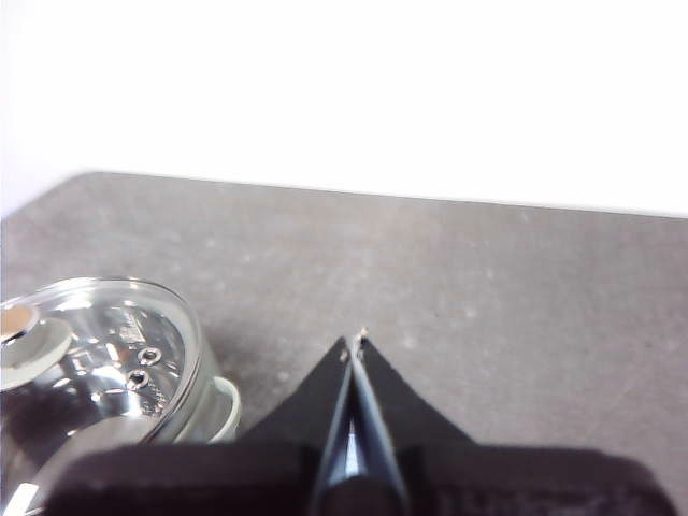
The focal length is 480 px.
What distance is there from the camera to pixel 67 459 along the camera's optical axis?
0.454 m

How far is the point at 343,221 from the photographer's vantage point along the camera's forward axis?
77.2 centimetres

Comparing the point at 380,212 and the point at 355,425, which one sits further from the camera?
the point at 380,212

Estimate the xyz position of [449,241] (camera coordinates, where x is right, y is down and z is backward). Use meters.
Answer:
(0.142, -0.022, -0.706)

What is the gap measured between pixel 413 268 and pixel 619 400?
0.287m

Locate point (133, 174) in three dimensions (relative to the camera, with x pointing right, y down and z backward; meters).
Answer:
(-0.445, -0.166, -0.989)

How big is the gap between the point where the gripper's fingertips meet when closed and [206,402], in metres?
0.265

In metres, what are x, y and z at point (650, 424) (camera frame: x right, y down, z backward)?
(0.271, 0.153, -0.442)

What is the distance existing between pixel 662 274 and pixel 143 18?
85.4 cm

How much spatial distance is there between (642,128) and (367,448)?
72.3 cm

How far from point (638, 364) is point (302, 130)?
0.596 meters

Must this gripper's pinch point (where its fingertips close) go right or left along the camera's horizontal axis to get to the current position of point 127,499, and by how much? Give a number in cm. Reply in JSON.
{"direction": "left", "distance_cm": 2.4}

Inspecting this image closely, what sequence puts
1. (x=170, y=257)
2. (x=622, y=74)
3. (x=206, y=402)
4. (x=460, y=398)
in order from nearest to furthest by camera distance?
(x=206, y=402), (x=460, y=398), (x=622, y=74), (x=170, y=257)

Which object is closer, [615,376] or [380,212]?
[615,376]

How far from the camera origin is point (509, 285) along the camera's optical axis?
24.15 inches

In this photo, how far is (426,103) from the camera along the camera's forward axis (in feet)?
2.417

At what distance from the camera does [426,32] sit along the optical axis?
0.680m

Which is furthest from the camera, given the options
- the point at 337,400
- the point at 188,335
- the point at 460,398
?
the point at 460,398

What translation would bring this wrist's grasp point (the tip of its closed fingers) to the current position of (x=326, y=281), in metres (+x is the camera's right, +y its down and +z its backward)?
(-0.036, 0.007, -0.519)

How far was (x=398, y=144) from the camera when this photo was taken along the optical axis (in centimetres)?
78.7

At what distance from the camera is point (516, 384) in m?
0.491

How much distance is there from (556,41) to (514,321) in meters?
0.375

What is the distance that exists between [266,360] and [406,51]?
0.476 m

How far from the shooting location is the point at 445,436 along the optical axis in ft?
0.265

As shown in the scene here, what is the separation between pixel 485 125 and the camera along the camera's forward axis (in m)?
0.728

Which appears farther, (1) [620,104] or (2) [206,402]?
(1) [620,104]

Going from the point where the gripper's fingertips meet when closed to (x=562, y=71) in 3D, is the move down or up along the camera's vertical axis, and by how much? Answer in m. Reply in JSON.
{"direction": "up", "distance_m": 0.275}
